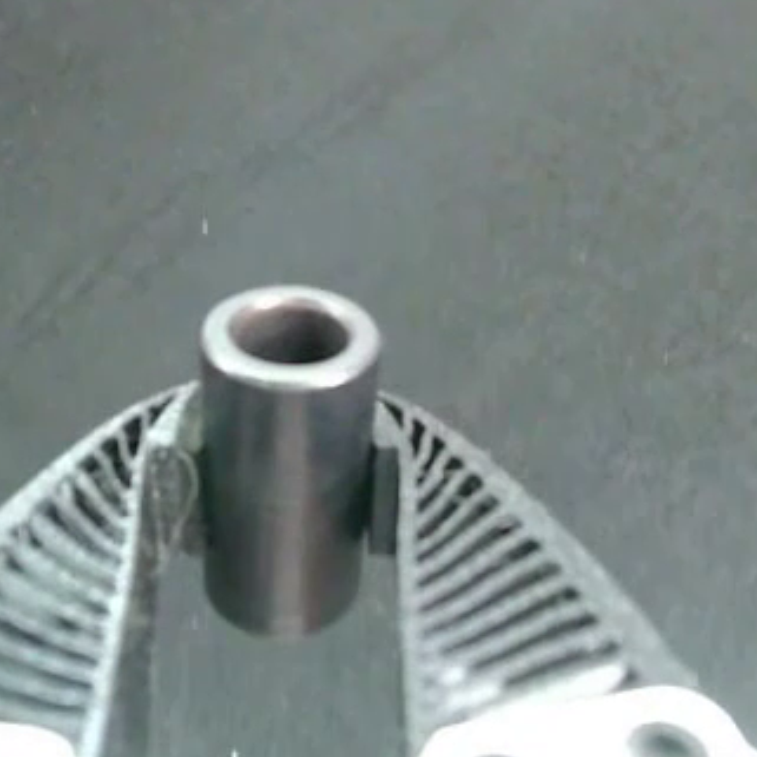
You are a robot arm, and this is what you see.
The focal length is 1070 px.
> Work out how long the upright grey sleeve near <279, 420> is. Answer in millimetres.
41 mm
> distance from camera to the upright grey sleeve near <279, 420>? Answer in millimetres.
112 mm
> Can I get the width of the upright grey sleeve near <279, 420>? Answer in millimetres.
19 mm
